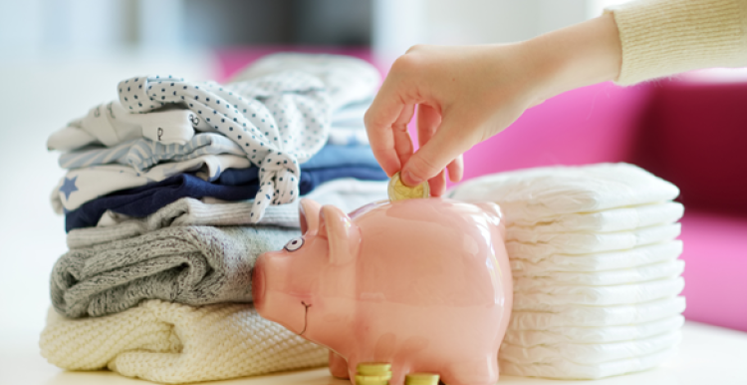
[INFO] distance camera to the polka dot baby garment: 614 mm.
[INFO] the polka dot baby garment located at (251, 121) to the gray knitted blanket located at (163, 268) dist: 113 mm.
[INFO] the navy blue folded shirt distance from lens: 579 mm.
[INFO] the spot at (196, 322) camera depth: 568 mm.
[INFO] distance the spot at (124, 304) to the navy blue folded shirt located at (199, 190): 86 mm.
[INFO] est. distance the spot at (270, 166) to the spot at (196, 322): 105 mm.
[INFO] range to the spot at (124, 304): 589 mm.
